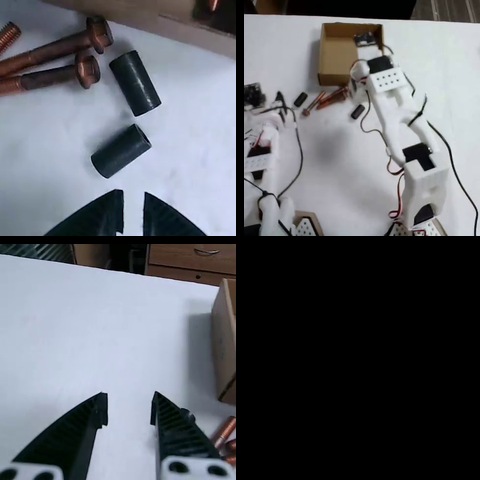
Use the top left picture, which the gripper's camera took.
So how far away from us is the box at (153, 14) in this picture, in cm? 13 cm.
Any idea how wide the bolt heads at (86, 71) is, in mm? 13 mm.
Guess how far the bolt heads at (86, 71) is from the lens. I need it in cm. 17 cm.
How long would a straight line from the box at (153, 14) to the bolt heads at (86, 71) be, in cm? 5 cm.
